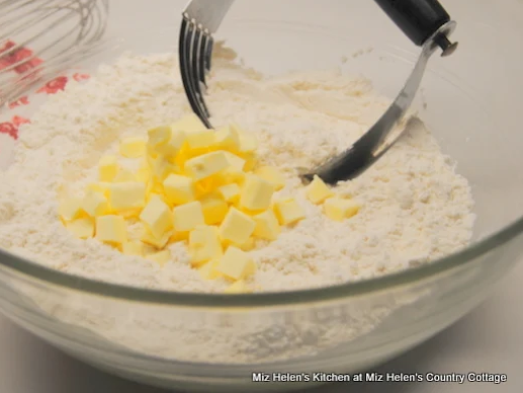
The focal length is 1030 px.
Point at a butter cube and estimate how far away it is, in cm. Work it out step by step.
Pixel: (206, 165)
Opposite edges: (185, 170), (227, 159)
Size in pixels = √((227 - 185)² + (170 - 159)²) = 43 px
Actual size ≈ 1.6 cm
Distance = focal length × actual size / size in pixels = 1030 × 1.6 / 43 = 38.3 cm
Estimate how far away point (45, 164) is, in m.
0.41
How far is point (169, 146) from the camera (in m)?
0.39
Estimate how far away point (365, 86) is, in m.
0.46
